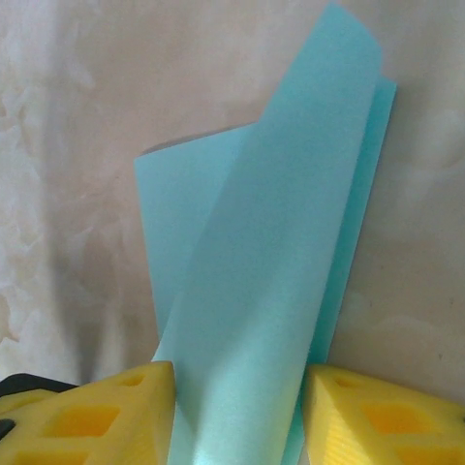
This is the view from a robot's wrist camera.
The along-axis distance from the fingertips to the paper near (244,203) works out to 1.7 cm.
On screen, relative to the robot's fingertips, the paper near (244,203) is higher.
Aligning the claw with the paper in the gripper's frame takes 0.0 cm right and 4.0 cm up.
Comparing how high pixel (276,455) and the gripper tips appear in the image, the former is lower.
